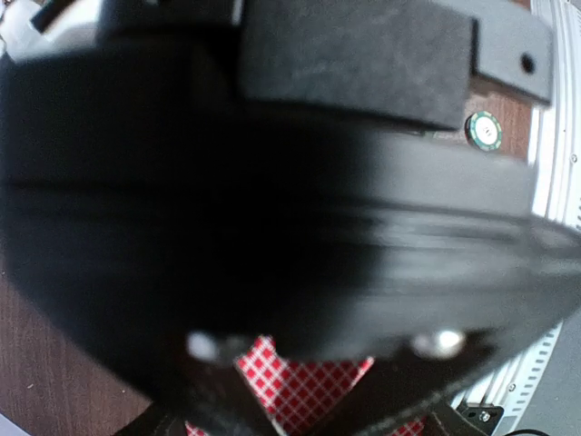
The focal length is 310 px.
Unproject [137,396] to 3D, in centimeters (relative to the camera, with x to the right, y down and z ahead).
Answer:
(-15.9, 16.8, 24.3)

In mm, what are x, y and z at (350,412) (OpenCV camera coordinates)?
(11, 39, 55)

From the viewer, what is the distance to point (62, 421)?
239 mm

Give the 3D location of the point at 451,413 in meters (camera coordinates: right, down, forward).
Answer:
(0.039, 0.047, 0.061)

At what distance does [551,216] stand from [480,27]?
0.338 metres

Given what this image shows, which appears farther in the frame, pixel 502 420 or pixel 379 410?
pixel 502 420

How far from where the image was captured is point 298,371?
67 millimetres

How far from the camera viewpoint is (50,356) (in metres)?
0.237

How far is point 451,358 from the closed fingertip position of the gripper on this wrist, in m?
0.067

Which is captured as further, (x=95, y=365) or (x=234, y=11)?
(x=95, y=365)

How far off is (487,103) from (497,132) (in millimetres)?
32

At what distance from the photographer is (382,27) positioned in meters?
0.029

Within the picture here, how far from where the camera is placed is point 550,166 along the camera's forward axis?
0.835ft

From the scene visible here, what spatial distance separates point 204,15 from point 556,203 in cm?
37.4

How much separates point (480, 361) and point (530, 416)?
417 millimetres

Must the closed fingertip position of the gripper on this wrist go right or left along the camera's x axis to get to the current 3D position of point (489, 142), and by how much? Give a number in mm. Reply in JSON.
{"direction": "right", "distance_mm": 181}

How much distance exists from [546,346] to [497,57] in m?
0.386

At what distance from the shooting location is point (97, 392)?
241 millimetres

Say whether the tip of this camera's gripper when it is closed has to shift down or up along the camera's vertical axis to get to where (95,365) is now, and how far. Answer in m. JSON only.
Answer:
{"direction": "down", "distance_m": 0.087}

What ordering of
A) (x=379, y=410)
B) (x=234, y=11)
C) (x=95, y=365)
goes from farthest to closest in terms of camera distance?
(x=95, y=365), (x=379, y=410), (x=234, y=11)

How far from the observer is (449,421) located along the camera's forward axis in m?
0.058

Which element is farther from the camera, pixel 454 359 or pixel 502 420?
pixel 502 420

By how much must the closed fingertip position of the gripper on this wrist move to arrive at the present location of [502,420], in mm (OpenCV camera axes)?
(243, 178, 165)

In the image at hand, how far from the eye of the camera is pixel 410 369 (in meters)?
0.045

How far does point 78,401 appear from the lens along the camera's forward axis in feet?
0.787

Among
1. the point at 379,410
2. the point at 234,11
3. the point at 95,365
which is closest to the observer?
the point at 234,11
